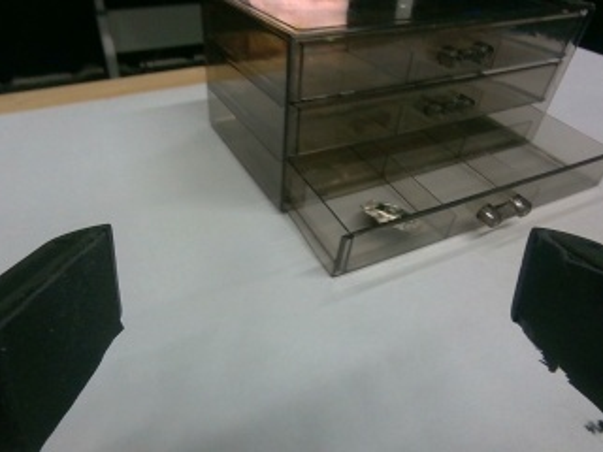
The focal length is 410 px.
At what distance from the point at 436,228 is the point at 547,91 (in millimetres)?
174

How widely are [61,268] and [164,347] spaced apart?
12.4cm

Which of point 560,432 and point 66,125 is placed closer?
point 560,432

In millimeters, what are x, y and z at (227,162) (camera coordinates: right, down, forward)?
(-54, -46, 296)

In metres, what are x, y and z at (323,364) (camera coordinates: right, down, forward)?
(0.009, 0.061, 0.180)

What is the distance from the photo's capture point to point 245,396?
0.544ft

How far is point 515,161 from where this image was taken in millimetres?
324

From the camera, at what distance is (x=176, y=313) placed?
19.4 centimetres

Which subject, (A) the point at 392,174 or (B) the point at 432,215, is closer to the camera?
(B) the point at 432,215

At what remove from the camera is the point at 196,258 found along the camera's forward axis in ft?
0.727

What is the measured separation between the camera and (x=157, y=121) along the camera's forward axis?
13.24 inches

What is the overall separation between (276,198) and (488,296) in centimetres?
13.0

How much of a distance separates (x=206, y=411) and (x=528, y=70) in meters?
0.298

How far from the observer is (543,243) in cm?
8.3

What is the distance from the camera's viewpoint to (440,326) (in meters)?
0.201

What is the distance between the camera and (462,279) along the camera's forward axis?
226 millimetres

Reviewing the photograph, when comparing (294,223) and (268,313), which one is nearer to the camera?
(268,313)

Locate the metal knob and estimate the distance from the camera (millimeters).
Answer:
(504, 209), 249 millimeters
